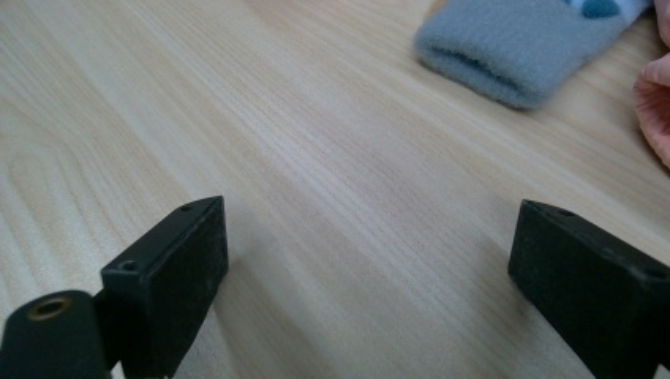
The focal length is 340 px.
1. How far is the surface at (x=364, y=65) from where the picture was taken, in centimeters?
14.1 cm
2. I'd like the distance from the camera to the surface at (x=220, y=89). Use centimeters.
13.5 cm
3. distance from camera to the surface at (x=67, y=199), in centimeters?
11.2 cm
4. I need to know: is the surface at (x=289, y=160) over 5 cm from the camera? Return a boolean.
True
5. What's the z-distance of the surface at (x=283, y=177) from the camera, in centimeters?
11.5 cm
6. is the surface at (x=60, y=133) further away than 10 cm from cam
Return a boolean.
True
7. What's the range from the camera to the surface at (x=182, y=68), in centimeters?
14.0 cm
